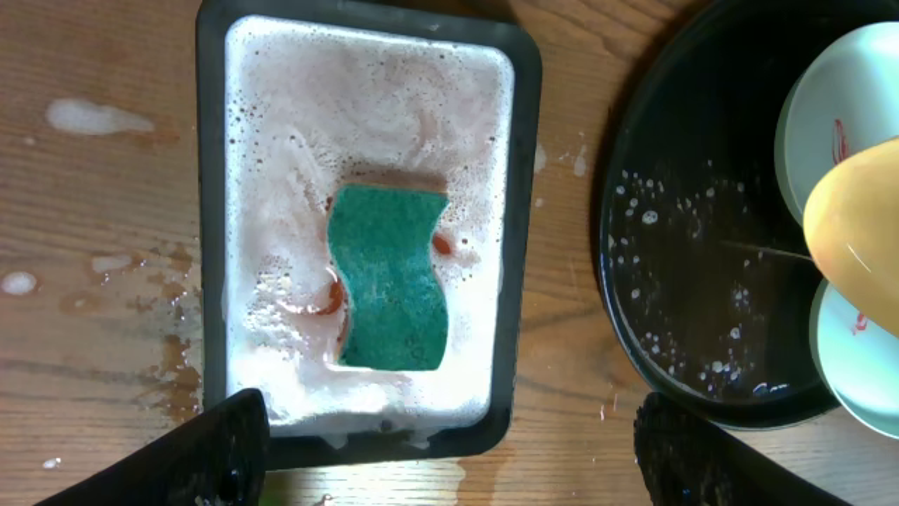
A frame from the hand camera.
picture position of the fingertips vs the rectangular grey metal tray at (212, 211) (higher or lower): lower
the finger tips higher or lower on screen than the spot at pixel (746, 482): higher
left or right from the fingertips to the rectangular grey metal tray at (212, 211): left
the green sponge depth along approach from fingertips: 7 inches
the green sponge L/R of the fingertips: left
